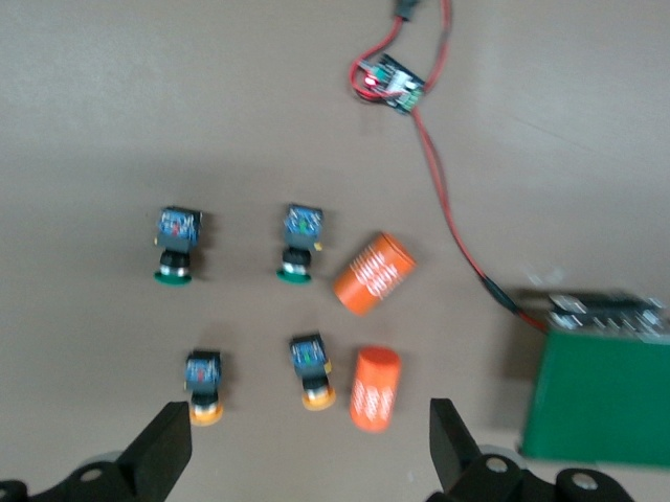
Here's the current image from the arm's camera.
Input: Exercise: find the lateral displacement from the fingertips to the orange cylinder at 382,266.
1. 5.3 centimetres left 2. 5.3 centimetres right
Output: 2
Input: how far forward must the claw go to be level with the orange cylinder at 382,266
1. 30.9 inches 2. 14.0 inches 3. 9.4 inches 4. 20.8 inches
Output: 3
